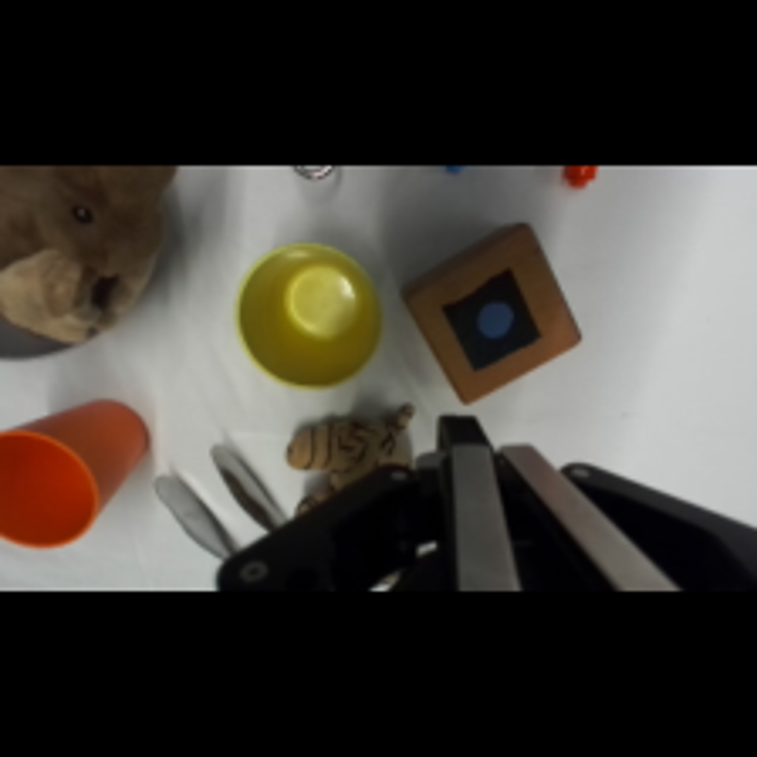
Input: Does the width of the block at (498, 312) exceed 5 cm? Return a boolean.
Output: True
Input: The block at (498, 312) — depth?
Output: 26.7 cm.
